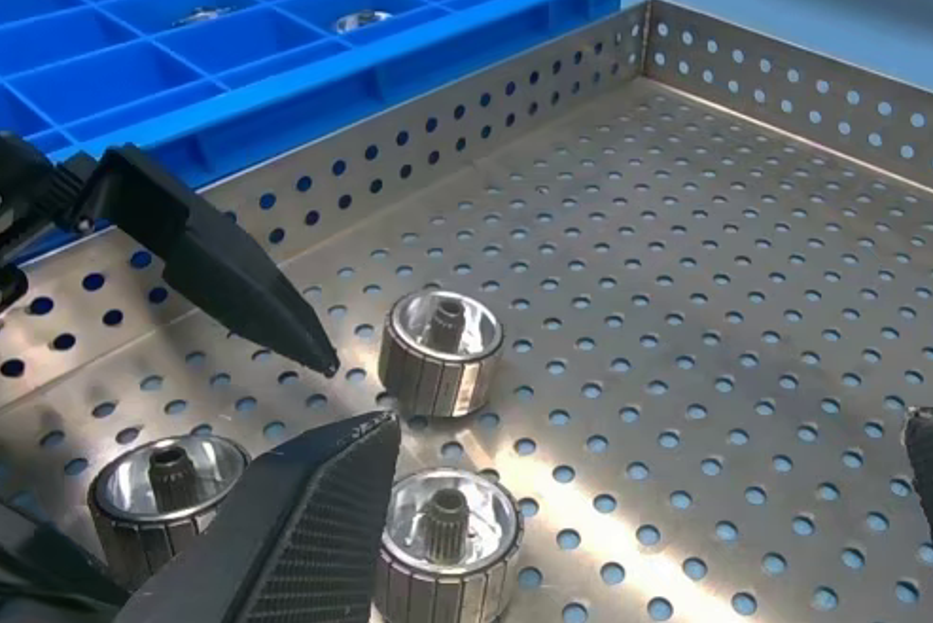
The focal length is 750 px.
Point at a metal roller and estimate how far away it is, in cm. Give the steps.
Pixel: (441, 339)
Endpoints: (429, 416), (451, 291)
Span in pixels = sqrt((451 - 429)^2 + (416 - 291)^2) = 127 px
True span: about 4.3 cm
Distance from the camera = focal length * true span / span in pixels = 750 * 4.3 / 127 = 25.4 cm
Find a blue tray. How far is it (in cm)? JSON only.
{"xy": [84, 61], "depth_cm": 32.8}
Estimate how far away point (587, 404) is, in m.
0.260
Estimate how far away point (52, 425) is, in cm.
23.8
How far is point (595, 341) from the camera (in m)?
0.282
